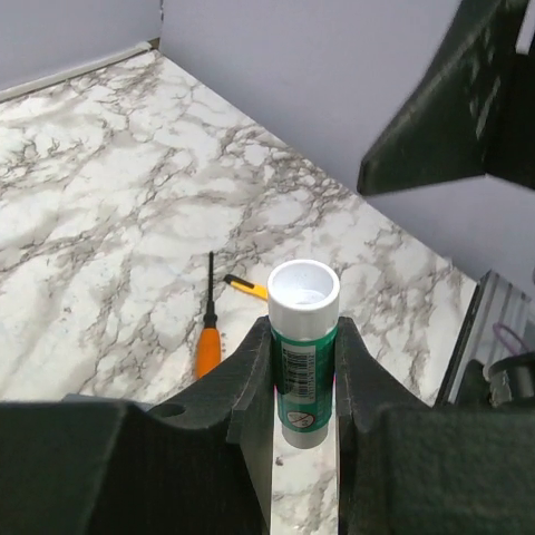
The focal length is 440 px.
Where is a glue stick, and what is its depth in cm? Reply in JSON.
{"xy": [303, 287], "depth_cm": 11.7}
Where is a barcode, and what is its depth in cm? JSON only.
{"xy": [300, 365], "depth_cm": 11.4}
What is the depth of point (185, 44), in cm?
79.7
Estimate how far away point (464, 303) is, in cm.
72.9
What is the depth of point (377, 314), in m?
0.636
